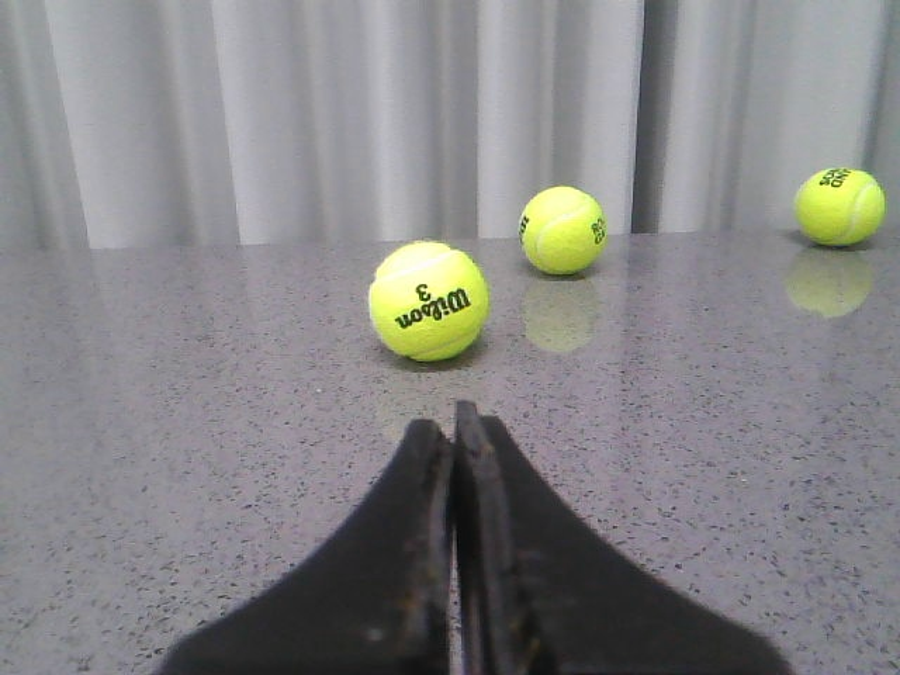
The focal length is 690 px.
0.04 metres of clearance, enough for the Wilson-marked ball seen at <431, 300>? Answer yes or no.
no

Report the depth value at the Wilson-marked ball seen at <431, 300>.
about 36.5 centimetres

